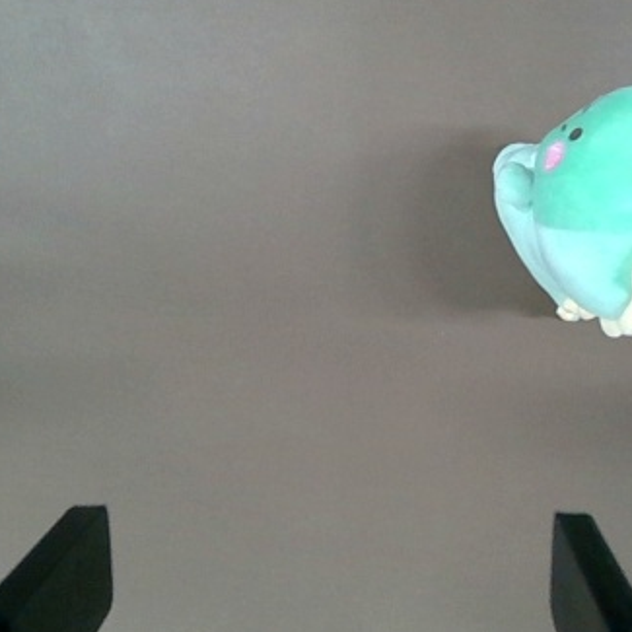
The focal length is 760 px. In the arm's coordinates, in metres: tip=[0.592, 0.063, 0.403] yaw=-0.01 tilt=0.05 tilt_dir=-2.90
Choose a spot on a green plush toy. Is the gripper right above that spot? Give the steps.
Green plush toy: at (613, 209)
Going straight down, the gripper lands at: (393, 266)
Offset right in the image: about 0.116 m
Offset up in the image: about 0.054 m
Image right, in the arm's axes = (cos(yaw), sin(yaw)) = (cos(-0.01), sin(-0.01)) = (1.000, -0.010)
Image up, in the arm's axes = (-sin(yaw), cos(yaw)) = (0.010, 1.000)
Move = offset right * image right + offset up * image up = 0.116 * (1.000, -0.010) + 0.054 * (0.010, 1.000) = (0.117, 0.053) m
New position = tip + move = (0.592, 0.063) + (0.117, 0.053) = (0.709, 0.116) m
Distance to move = sqrt(0.117^2 + 0.053^2) = 0.128 m
Lined up (within 0.02 m)? 0.128 >= 0.02, so no
